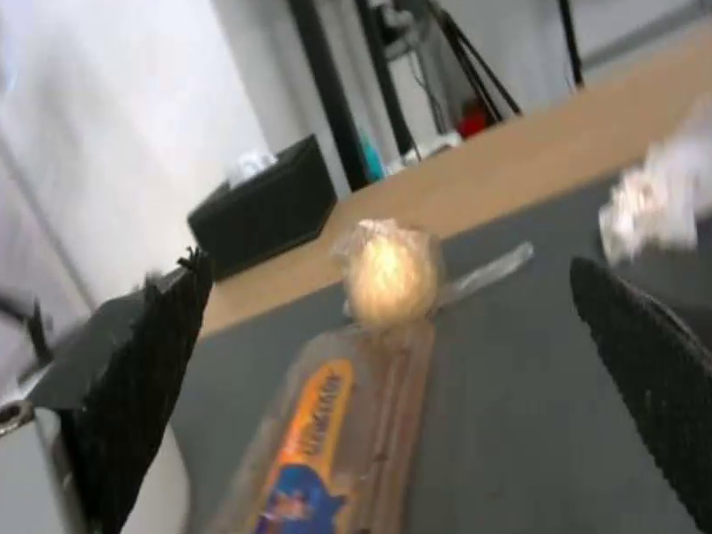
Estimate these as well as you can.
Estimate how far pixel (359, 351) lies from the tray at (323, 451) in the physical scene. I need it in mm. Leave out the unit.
96
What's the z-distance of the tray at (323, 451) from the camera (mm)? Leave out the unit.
276
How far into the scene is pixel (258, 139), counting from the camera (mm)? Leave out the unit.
745
